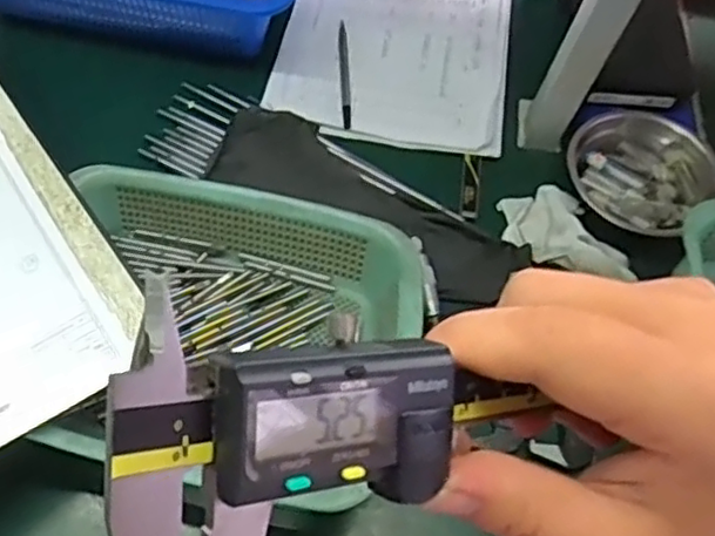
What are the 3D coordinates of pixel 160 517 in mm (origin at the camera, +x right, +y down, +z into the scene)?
(-38, 48, 143)

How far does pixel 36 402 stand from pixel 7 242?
0.400 feet

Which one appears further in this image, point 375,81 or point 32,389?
point 375,81

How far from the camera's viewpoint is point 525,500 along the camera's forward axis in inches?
7.24

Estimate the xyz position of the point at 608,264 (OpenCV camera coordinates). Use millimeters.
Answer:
(209, -3, 660)

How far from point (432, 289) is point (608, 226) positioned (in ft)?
0.525

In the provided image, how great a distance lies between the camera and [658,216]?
663 mm

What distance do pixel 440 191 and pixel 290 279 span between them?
0.537 ft

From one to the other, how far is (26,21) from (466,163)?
0.457 metres

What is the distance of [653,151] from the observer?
693 millimetres

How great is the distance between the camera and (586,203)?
2.142ft

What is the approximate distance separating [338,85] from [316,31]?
0.072 metres

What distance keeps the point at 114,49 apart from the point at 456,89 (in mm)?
347

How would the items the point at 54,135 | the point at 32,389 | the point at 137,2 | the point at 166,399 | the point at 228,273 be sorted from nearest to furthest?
the point at 166,399
the point at 32,389
the point at 228,273
the point at 137,2
the point at 54,135

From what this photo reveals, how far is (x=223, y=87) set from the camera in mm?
721

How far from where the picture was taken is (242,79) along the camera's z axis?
2.371 ft

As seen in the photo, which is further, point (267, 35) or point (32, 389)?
point (267, 35)

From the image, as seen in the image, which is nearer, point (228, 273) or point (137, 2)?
point (228, 273)

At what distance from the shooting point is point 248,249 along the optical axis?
611mm

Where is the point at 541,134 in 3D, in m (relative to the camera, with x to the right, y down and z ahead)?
(0.169, -0.125, 0.716)

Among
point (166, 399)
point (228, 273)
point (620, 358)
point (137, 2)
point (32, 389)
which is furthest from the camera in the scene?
point (137, 2)

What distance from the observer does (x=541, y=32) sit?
747 mm

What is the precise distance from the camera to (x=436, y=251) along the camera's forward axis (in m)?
0.637
